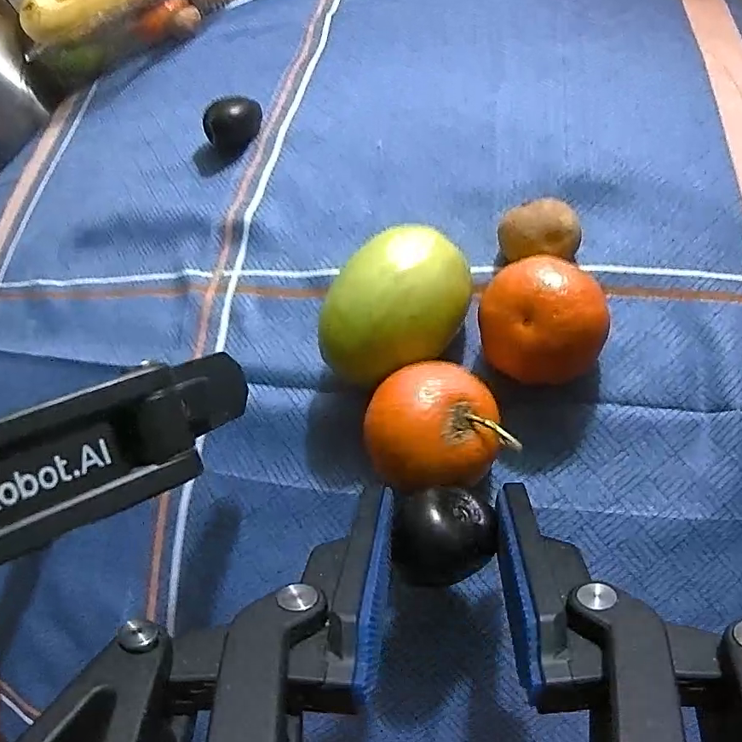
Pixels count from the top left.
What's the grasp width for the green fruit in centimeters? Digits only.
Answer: 4.9
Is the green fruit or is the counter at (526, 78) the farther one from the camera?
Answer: counter
